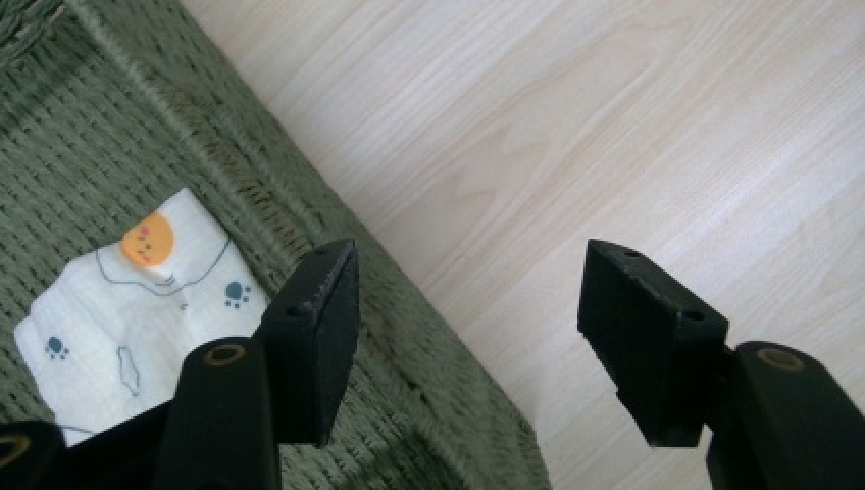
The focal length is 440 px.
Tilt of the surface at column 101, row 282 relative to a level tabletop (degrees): 17 degrees
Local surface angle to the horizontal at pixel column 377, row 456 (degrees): 1 degree
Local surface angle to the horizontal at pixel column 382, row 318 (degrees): 88 degrees
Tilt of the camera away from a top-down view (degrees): 5 degrees
